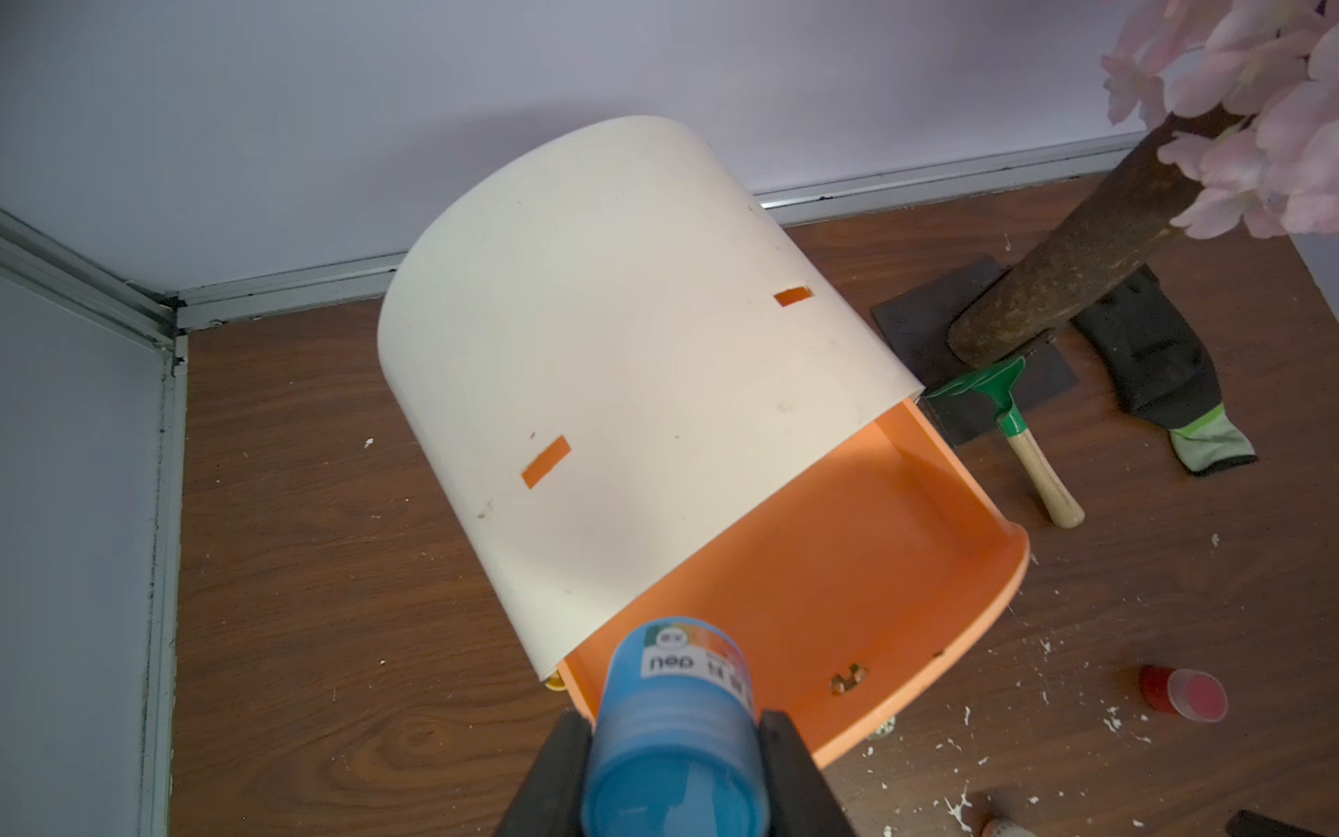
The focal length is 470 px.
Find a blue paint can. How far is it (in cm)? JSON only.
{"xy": [676, 780], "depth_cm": 7.4}
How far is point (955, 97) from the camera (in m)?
0.41
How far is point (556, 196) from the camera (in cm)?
19.3
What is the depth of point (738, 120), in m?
0.39
